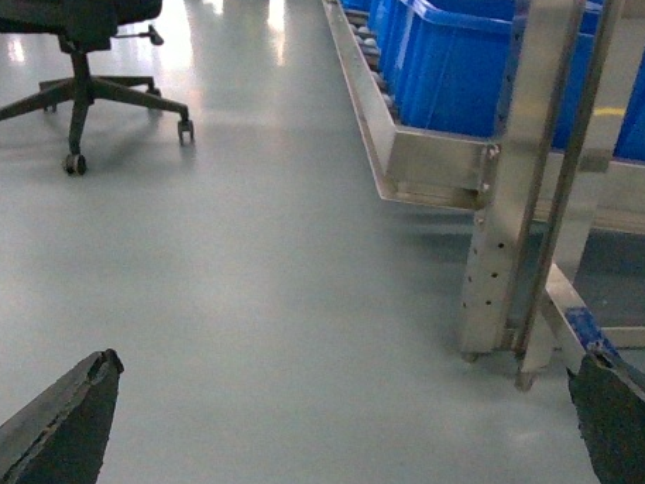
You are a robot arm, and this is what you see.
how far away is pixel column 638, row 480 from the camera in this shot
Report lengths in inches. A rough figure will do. around 3 inches
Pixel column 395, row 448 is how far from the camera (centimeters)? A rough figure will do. around 80 centimeters
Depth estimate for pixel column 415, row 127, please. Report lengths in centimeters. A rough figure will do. around 83 centimeters
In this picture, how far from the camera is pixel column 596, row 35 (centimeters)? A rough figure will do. around 65 centimeters
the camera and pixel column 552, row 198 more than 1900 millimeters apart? no
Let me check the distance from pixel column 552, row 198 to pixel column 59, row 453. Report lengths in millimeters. around 798 millimeters
